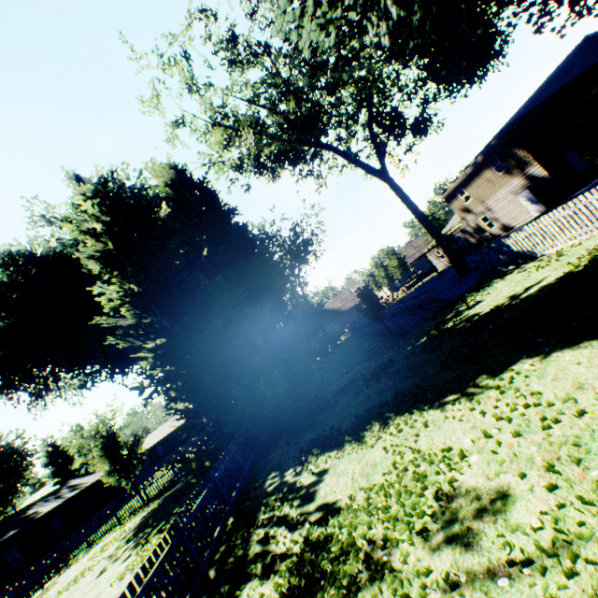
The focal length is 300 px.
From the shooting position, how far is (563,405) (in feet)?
12.8

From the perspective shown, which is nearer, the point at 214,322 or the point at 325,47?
the point at 214,322

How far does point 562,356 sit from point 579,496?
9.55 ft

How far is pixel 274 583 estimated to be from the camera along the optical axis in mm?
4461

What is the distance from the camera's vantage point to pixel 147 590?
4.60m

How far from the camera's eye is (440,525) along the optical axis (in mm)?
3496

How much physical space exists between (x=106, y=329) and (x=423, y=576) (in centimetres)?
2835

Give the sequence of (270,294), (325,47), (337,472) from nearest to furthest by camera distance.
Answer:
(337,472) → (325,47) → (270,294)

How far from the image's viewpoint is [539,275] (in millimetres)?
9656

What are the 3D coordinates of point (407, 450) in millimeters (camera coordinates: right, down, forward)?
(1970, 2747, 5410)

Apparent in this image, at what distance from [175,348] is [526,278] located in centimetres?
1341

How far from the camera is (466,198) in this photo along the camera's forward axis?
32.5 m

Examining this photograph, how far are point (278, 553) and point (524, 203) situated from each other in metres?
30.2

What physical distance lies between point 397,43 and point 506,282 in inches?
536

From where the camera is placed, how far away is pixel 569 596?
214 cm

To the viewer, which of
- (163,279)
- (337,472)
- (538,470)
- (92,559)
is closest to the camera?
(538,470)

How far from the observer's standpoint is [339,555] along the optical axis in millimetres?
4078

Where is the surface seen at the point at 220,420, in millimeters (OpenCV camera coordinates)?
(-3771, 5779, 14281)

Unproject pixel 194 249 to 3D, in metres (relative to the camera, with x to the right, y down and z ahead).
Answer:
(-4.94, -2.37, 14.19)

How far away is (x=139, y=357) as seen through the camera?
12336mm

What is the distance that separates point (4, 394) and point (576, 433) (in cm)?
3725

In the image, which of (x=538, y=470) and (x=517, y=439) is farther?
(x=517, y=439)

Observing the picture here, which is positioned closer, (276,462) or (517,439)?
(517,439)
